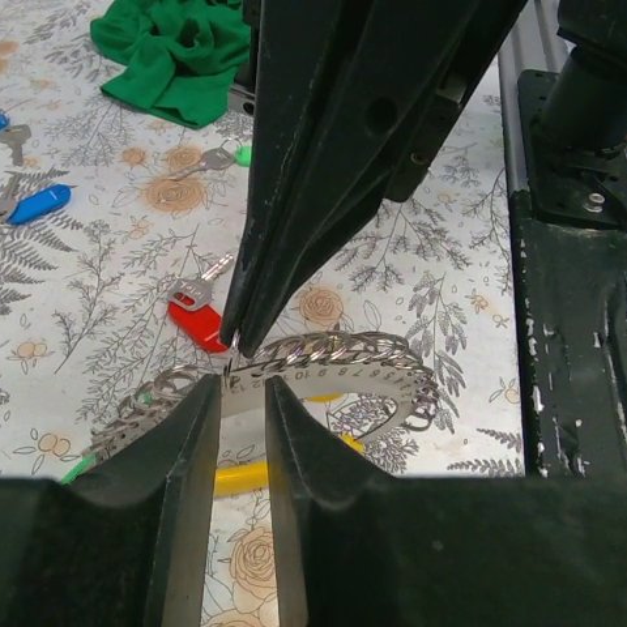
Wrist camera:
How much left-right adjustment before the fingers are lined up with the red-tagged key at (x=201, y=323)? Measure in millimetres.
25 mm left.
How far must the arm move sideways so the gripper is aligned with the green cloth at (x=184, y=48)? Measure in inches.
2.1 in left.
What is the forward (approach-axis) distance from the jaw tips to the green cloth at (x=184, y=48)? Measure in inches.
15.0 in.
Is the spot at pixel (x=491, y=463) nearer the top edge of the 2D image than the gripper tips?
No.
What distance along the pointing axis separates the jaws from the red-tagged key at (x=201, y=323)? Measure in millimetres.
103 mm.
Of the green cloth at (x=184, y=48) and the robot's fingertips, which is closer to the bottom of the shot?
The robot's fingertips.
